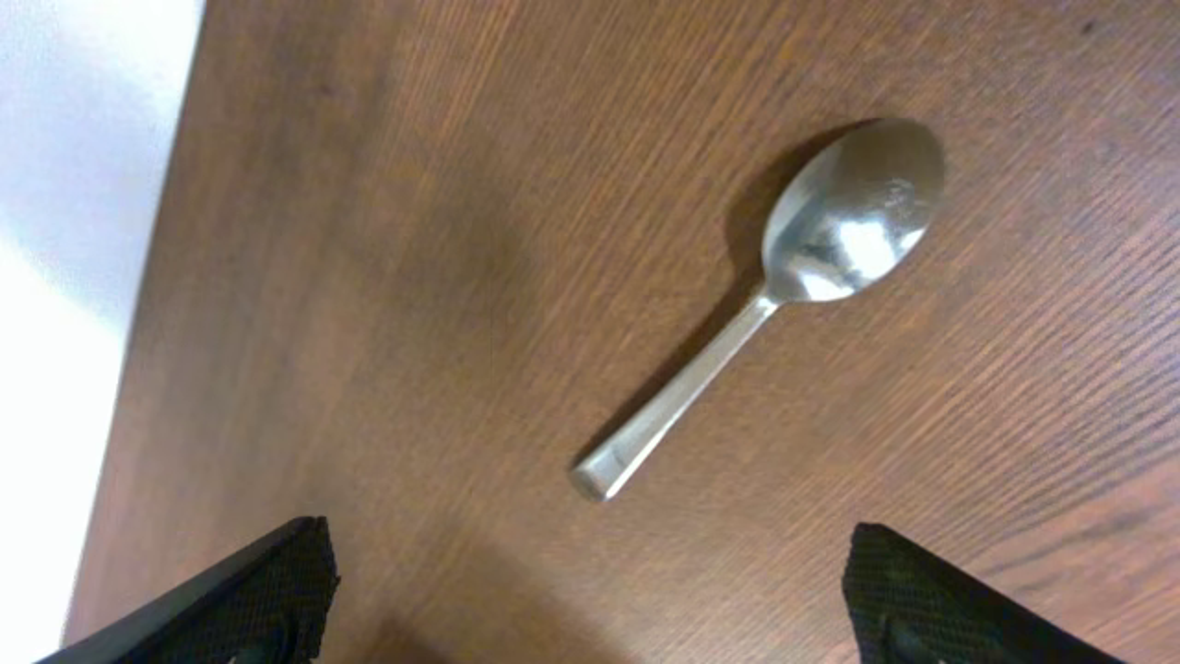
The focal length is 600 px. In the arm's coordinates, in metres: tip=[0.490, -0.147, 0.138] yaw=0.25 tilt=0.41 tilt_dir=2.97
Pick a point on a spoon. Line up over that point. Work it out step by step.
Spoon: pixel (850, 218)
Spot straight below the gripper: (727, 335)
Gap right in the picture ≈ 0.037 m
Gap up in the picture ≈ 0.043 m
Picture right, in the arm's axes = (cos(yaw), sin(yaw)) = (cos(0.25), sin(0.25)) = (0.969, 0.247)
Picture up, in the arm's axes = (-sin(yaw), cos(yaw)) = (-0.247, 0.969)
Move = gap right · picture right + gap up · picture up = 0.037 · (0.969, 0.247) + 0.043 · (-0.247, 0.969) = (0.025, 0.051) m
Target = tip + move = (0.490, -0.147) + (0.025, 0.051) = (0.515, -0.096) m
Length of the move = √(0.025² + 0.051²) = 0.057 m
Lined up to begin with (within 0.02 m)? 0.057 ≥ 0.02, so no
